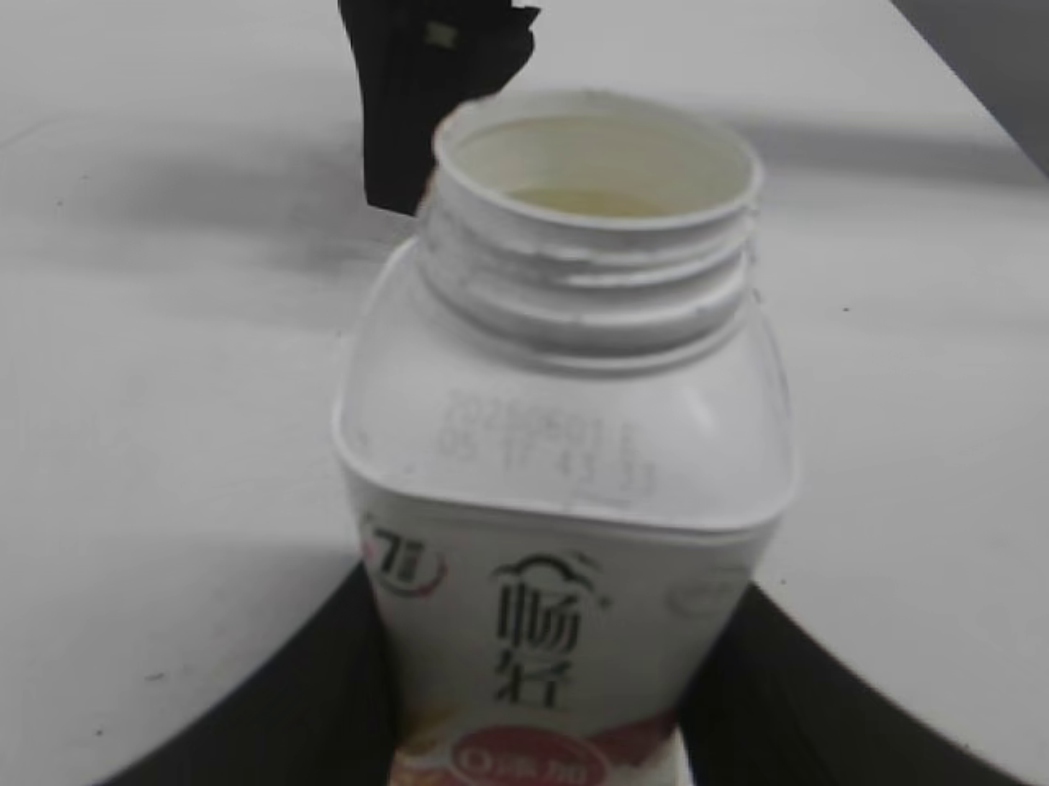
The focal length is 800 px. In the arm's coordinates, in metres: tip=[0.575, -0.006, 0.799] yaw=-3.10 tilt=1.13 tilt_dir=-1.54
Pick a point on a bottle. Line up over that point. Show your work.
Bottle: at (566, 492)
Going straight down, the gripper lands at: (542, 603)
Offset right in the picture ≈ 0.001 m
Offset up in the picture ≈ -0.009 m (as if seen from straight overhead; perspective puts the point's pixel above the landing spot)
Picture right, in the arm's axes = (cos(yaw), sin(yaw)) = (cos(-3.10), sin(-3.10)) = (-0.999, -0.042)
Picture up, in the arm's axes = (-sin(yaw), cos(yaw)) = (0.042, -0.999)
Move = offset right · picture right + offset up · picture up = 0.001 · (-0.999, -0.042) + (-0.009) · (0.042, -0.999) = (-0.001, 0.009) m
Target = tip + move = (0.575, -0.006) + (-0.001, 0.009) = (0.574, 0.003) m
Distance to move = √((-0.001)² + 0.009²) = 0.009 m
Lined up to begin with (within 0.02 m)? 0.009 < 0.02, so yes
